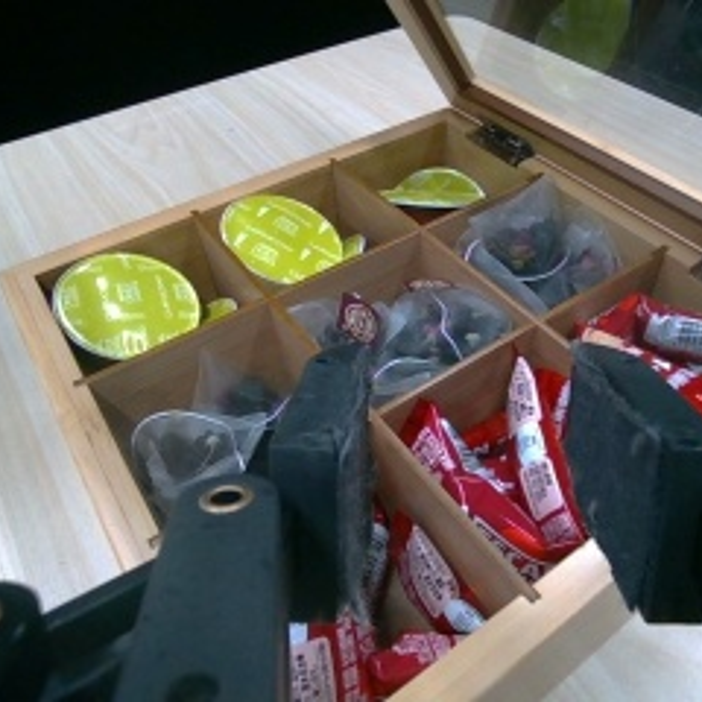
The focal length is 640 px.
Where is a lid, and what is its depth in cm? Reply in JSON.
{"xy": [124, 299], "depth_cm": 24.7}
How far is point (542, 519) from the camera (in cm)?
17.5
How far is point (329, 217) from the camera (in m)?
0.310
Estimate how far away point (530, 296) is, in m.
0.253
